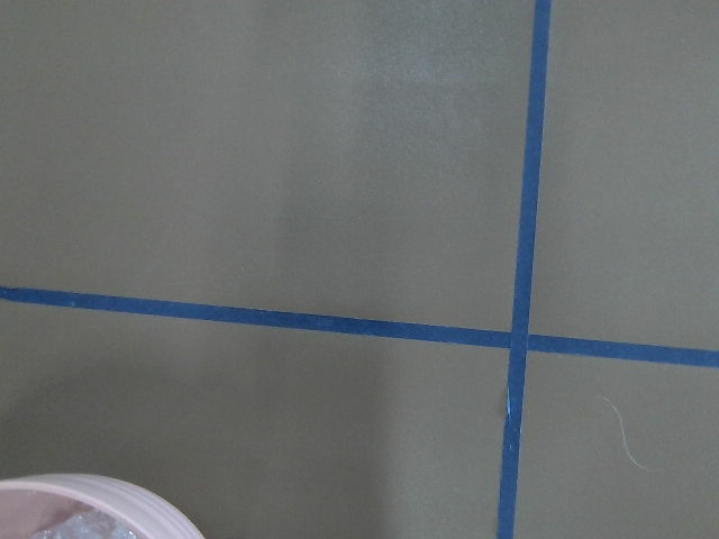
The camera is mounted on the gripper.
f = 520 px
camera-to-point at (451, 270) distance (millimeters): 326
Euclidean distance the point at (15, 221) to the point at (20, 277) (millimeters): 39
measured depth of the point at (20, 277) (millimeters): 347
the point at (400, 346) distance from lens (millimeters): 325
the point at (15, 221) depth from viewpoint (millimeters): 350
